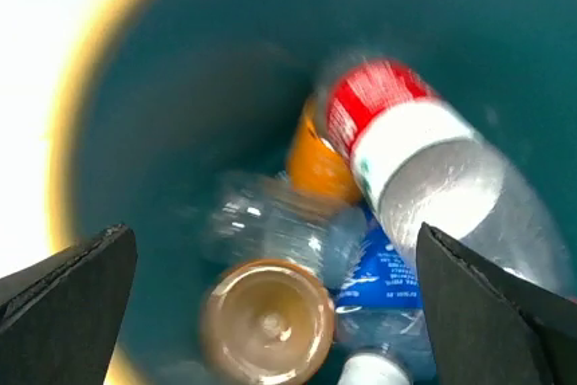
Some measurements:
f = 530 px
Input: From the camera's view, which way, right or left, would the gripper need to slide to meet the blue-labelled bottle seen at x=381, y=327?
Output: right
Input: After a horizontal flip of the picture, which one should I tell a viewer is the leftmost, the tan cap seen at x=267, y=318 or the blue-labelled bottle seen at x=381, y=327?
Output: the blue-labelled bottle
